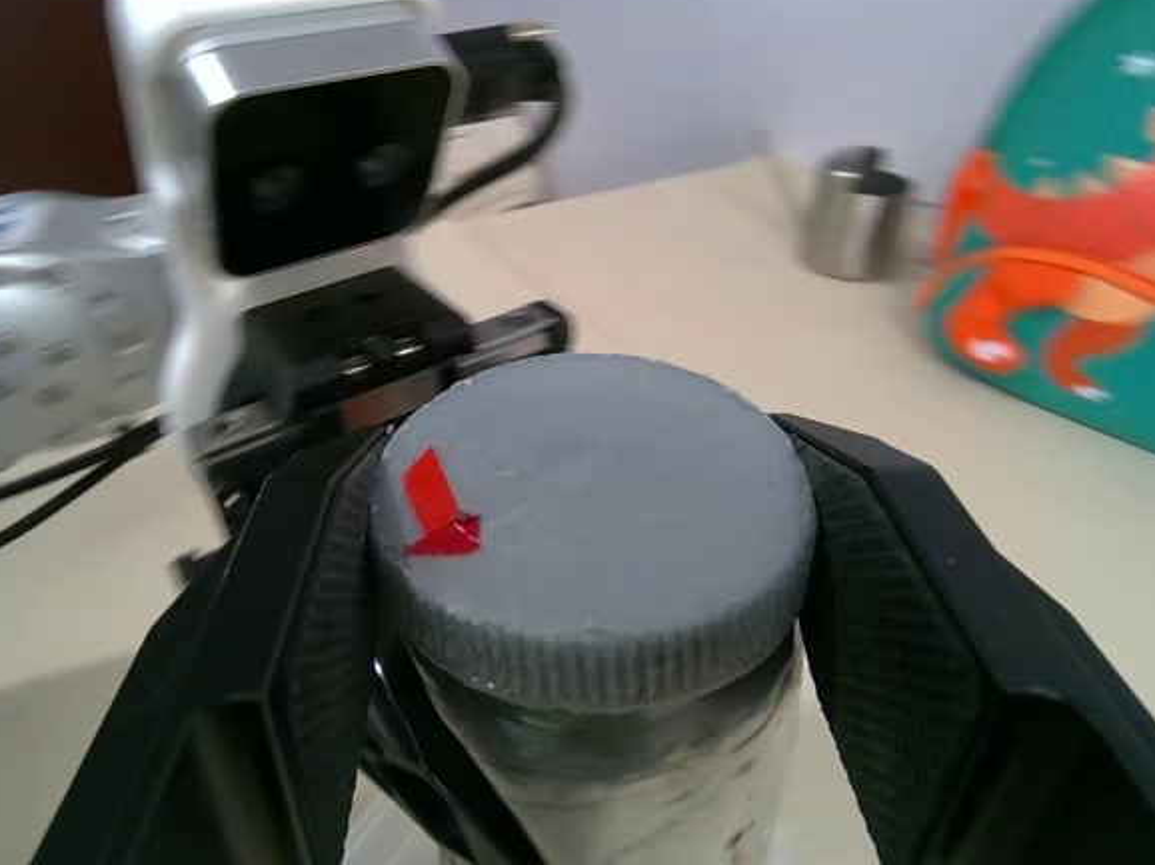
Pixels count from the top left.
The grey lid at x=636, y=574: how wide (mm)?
44 millimeters wide.
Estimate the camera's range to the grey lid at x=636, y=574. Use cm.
7.4 centimeters.
